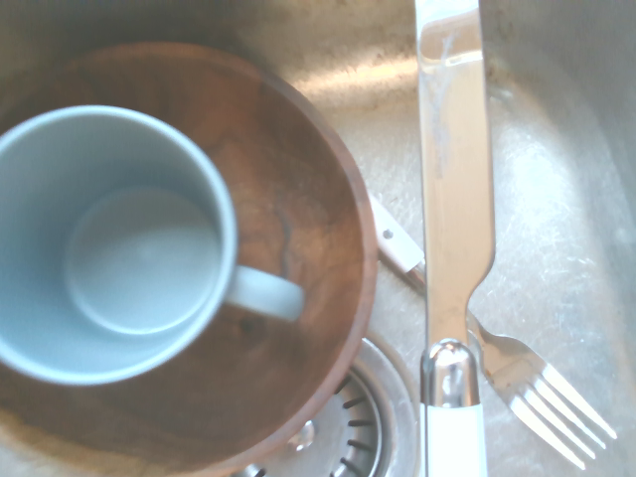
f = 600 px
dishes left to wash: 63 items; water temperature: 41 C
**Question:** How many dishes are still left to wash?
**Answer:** 63 items

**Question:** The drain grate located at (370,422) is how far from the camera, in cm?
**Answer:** Approximately 29.0cm.

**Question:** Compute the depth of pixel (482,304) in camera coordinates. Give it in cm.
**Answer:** Approximately 29.0cm.

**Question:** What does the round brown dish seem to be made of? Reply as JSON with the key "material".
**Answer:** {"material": "wood"}

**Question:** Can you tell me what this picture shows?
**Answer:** A light blue mug sits in a round brown wooden dish in a metal sink, next to a knife and a fork with pale handles.

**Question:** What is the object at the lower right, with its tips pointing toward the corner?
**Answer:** A fork

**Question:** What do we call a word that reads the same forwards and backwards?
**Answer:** A word that reads the same in both directions is called a palindrome.

